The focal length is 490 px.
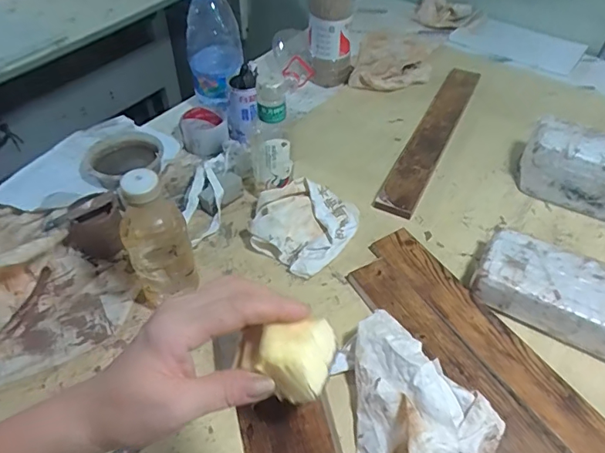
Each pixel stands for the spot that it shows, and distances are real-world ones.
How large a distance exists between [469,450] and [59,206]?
0.62m

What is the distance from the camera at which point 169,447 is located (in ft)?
1.70

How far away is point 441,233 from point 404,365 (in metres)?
0.28

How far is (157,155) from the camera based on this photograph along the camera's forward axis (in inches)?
31.77

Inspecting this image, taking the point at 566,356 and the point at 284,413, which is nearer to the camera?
the point at 284,413

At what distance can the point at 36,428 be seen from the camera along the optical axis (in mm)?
285

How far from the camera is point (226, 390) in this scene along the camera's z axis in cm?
28.0

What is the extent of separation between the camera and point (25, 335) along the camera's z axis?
606mm

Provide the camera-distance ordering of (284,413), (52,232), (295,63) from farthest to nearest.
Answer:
1. (295,63)
2. (52,232)
3. (284,413)

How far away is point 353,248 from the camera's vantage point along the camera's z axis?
0.71 m

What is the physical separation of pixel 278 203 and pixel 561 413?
0.43 meters

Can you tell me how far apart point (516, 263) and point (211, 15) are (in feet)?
2.08

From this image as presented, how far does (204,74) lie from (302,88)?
20.5cm

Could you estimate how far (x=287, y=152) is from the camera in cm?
70.6

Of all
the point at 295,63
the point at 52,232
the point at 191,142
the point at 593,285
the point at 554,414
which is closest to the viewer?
the point at 554,414

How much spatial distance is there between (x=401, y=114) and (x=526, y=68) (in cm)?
34.3

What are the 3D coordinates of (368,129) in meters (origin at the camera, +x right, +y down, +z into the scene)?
(0.123, -0.180, 0.909)

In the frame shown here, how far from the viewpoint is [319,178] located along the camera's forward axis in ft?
2.66

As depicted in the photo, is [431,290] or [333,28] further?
[333,28]

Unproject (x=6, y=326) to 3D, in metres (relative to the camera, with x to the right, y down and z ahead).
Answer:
(-0.373, 0.126, 0.615)

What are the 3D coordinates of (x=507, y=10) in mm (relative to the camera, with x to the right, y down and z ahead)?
(493, -521, 1175)

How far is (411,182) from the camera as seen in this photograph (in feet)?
2.60

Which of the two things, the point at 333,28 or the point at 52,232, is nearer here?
the point at 52,232
